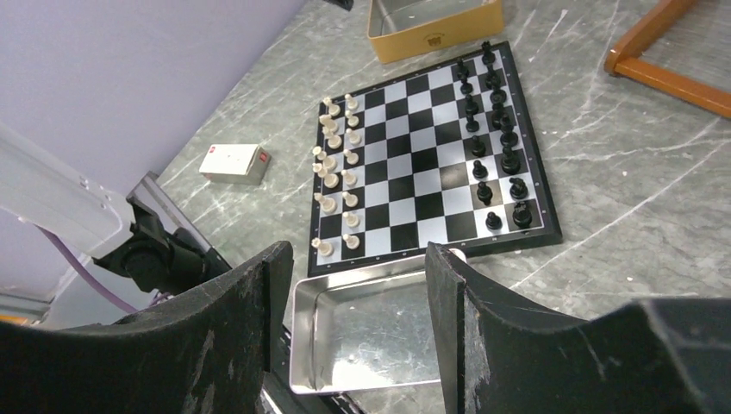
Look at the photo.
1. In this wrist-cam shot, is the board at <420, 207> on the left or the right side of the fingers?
right
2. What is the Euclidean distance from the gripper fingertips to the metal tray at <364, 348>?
28.1 centimeters
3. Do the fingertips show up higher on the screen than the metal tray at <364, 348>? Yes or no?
yes
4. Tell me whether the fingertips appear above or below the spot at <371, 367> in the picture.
above
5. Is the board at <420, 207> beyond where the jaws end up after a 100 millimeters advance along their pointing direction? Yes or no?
yes
